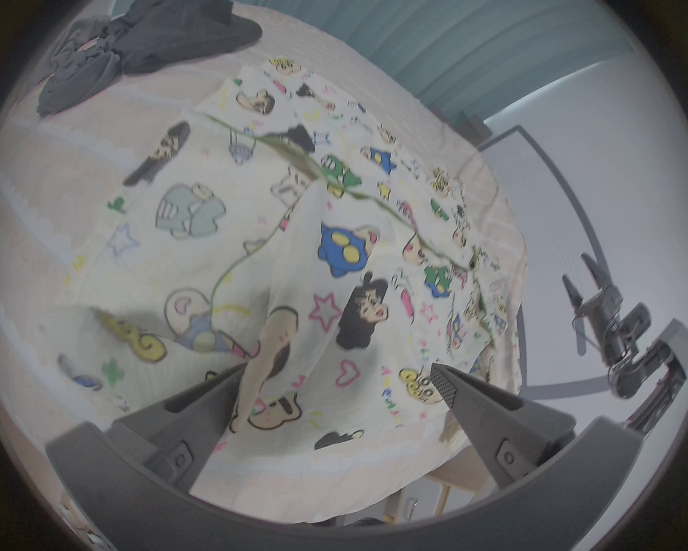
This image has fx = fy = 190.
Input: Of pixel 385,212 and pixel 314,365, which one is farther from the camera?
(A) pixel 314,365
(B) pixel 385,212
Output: (B) pixel 385,212
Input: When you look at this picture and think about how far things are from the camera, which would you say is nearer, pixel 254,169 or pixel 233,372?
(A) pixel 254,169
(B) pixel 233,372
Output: (B) pixel 233,372
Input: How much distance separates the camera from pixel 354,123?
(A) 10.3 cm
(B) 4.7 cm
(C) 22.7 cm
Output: (C) 22.7 cm
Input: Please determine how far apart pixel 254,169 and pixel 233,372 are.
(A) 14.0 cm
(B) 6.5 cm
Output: (A) 14.0 cm
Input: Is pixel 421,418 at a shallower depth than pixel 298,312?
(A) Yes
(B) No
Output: (B) No
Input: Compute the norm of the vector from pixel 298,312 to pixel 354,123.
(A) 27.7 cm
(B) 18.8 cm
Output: (A) 27.7 cm
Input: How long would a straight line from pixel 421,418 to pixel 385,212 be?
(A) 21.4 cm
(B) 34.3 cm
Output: (A) 21.4 cm
